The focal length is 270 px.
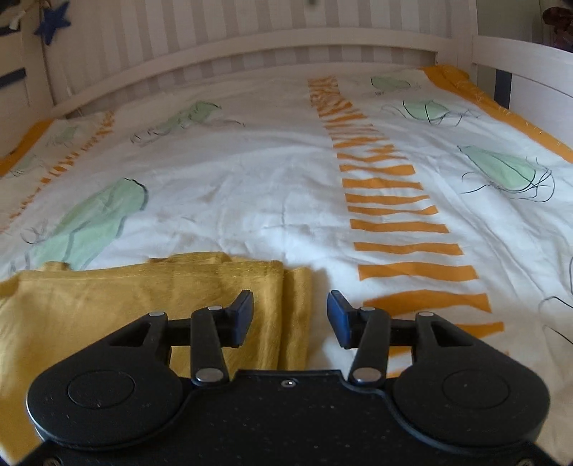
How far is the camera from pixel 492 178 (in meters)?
0.28

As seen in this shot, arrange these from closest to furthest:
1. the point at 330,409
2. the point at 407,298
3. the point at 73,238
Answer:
the point at 330,409, the point at 407,298, the point at 73,238

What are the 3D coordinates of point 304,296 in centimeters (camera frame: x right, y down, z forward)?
(0.9, 3.9, 17.9)

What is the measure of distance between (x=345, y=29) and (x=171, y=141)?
2.239 ft

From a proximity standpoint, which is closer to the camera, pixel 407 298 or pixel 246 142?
pixel 407 298

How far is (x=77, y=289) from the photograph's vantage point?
0.20 m

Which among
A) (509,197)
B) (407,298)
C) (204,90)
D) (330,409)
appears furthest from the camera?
(204,90)

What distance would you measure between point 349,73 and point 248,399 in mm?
959

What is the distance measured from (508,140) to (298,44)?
72.4 centimetres

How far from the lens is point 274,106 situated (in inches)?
23.81

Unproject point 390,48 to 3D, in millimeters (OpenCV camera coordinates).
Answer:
(348, -674, 731)

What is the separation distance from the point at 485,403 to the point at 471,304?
138 millimetres

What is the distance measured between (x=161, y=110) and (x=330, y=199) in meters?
0.80

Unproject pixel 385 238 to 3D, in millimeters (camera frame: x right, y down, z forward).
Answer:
(79, 0, 218)

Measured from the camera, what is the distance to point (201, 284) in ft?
0.64

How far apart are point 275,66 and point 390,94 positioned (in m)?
0.45

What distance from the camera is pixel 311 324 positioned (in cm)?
16.7

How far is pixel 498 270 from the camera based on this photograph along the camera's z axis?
17.1cm

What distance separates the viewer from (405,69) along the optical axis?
0.74 m

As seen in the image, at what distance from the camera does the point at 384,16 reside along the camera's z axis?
2.143 feet

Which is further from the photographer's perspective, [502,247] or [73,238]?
[73,238]

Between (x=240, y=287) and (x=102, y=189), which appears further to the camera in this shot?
(x=102, y=189)

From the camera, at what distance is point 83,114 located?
2.804 feet
